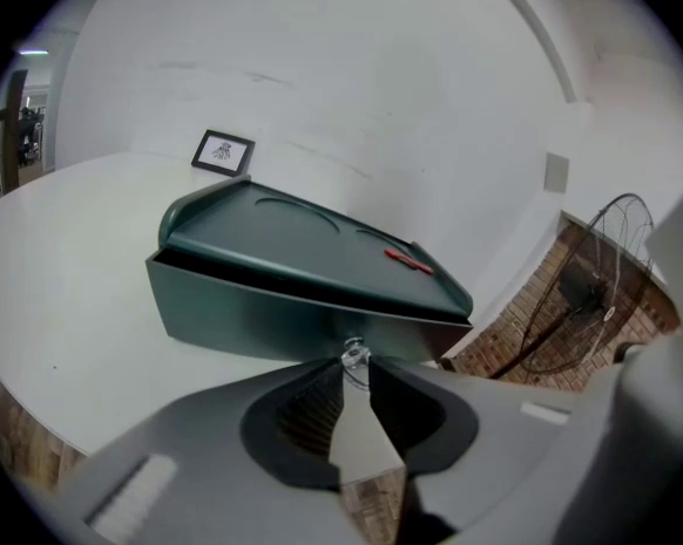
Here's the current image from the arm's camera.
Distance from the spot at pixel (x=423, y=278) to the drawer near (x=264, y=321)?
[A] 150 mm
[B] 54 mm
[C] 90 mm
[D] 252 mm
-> [A] 150 mm
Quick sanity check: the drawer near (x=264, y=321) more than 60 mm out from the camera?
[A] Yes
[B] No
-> [A] Yes
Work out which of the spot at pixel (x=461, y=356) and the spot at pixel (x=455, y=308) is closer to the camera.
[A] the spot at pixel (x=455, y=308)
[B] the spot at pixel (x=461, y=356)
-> [A] the spot at pixel (x=455, y=308)
